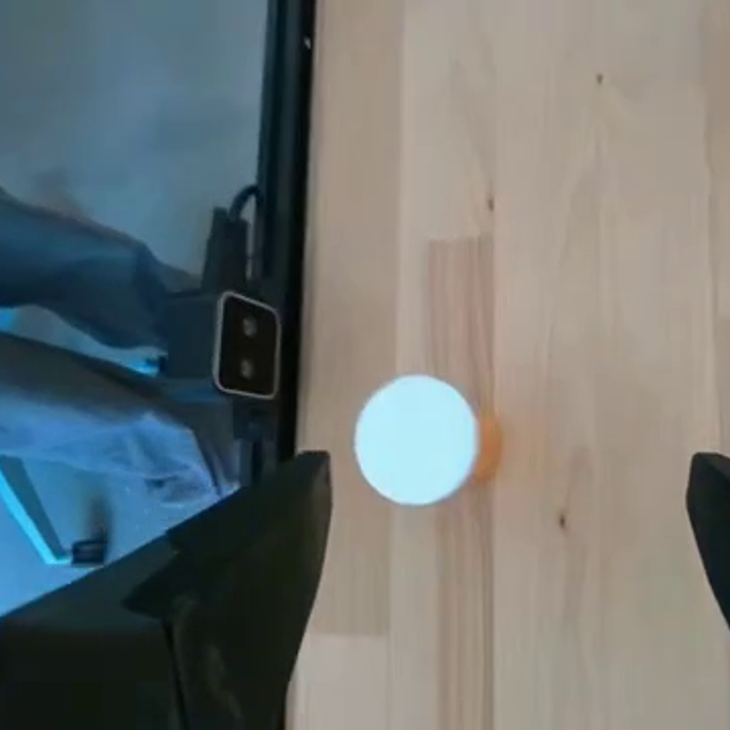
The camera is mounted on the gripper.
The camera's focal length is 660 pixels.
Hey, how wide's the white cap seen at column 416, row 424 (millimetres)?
44 millimetres or so.
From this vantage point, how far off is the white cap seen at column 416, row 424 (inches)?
Depth: 9.3 inches.
